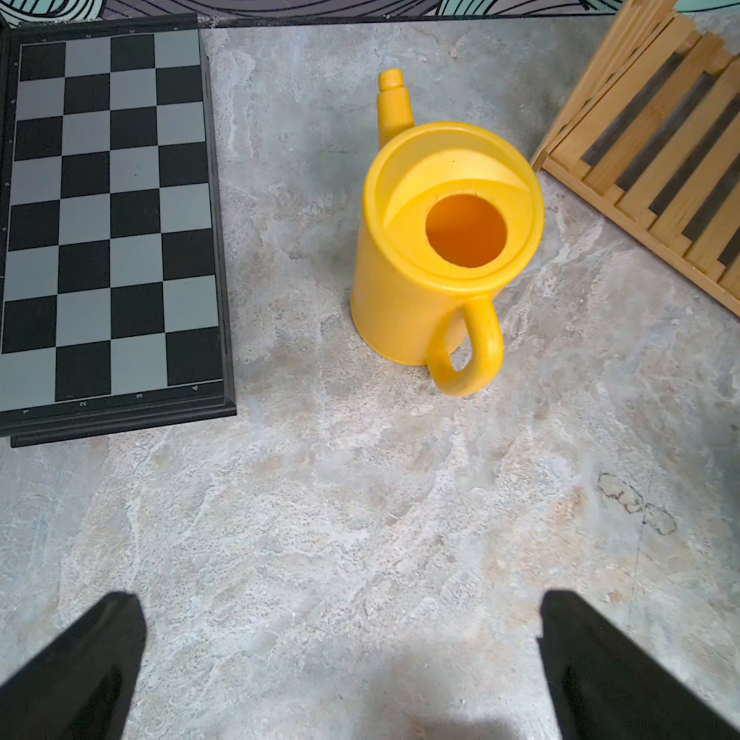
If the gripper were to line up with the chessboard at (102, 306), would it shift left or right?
Left
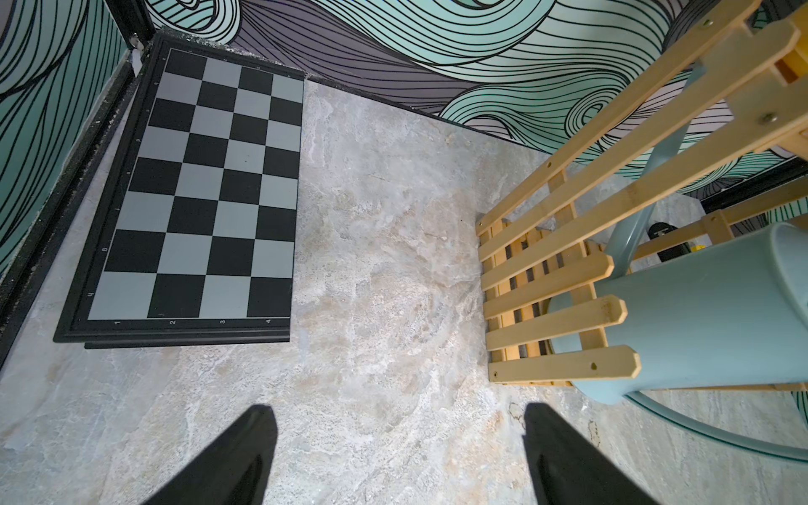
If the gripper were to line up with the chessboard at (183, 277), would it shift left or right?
Left
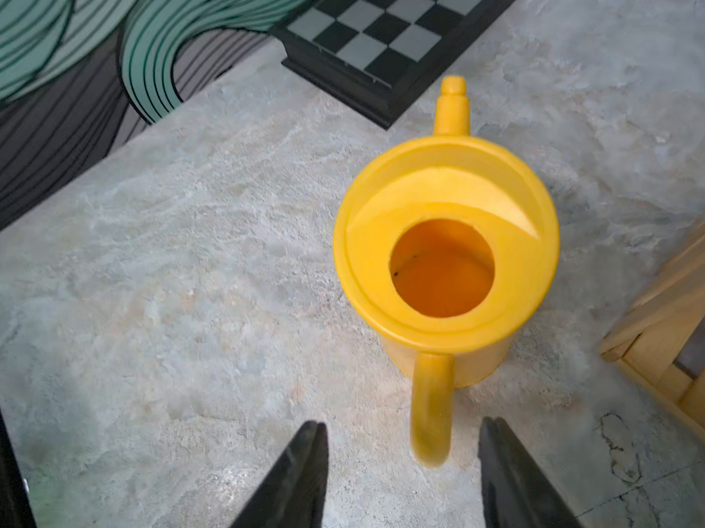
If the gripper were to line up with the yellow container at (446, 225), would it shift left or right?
Right
